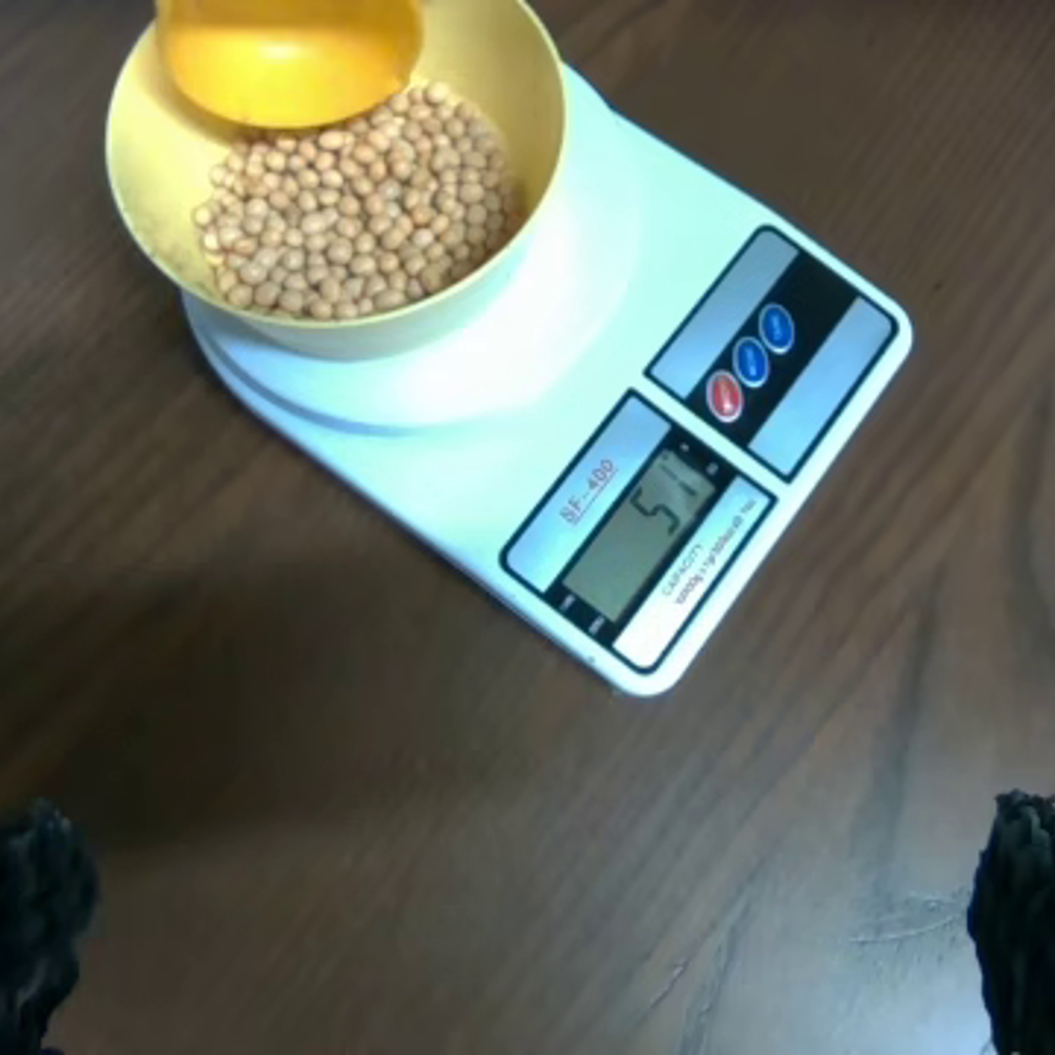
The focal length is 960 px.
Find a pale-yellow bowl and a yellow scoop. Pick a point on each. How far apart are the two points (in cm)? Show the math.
Pale-yellow bowl: at (338, 177), depth: about 27.9 cm
Yellow scoop: at (285, 54), depth: about 25.8 cm
Offset across the image: about 2.8 cm
Depth offset = 27.9 - 25.8 = 2.1 cm
Distance = sqrt(offset across the image^2 + depth offset^2) = sqrt(2.8^2 + 2.1^2) = 3.5 cm
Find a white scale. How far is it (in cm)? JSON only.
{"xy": [725, 441], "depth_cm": 28.6}
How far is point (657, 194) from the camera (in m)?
0.30
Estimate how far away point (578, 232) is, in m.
0.29
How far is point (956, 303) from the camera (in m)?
0.32
